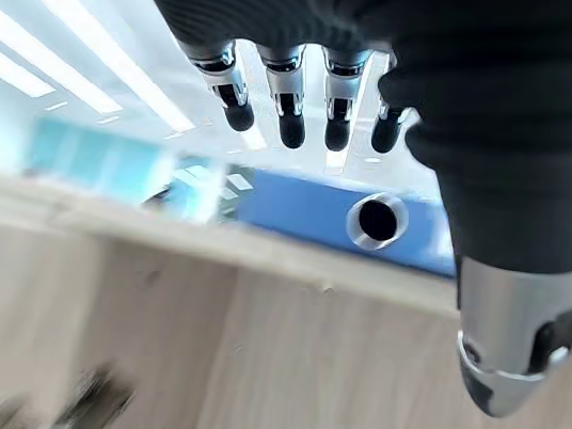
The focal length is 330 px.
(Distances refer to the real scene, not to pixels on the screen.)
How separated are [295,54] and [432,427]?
0.44 metres

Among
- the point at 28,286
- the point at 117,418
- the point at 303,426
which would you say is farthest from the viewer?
the point at 303,426

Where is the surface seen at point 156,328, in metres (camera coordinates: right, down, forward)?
(-0.109, 0.096, 0.289)

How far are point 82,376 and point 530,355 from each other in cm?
25.6

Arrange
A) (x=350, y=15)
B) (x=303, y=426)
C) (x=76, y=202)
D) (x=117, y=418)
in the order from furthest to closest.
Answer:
(x=303, y=426) → (x=117, y=418) → (x=76, y=202) → (x=350, y=15)

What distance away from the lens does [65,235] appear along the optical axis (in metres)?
0.20

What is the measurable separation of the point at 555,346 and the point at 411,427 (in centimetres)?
39.6

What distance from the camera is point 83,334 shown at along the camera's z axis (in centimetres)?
22.3

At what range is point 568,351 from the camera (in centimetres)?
7.3

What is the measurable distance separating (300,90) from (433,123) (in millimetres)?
127

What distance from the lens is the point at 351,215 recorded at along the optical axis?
0.678ft

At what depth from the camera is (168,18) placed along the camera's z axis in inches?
3.54

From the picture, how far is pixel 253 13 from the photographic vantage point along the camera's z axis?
0.08m

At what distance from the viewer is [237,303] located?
0.43 meters

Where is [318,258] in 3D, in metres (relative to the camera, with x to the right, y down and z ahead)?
(0.021, 0.029, 0.215)

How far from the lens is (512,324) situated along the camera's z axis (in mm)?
71

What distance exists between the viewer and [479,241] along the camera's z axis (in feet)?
0.22

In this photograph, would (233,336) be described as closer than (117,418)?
No

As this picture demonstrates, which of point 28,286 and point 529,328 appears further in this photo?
point 28,286

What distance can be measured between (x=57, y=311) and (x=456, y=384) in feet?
1.32

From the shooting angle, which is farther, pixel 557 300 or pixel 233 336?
pixel 233 336

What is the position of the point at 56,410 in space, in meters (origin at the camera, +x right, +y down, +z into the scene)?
(-0.140, 0.120, 0.213)
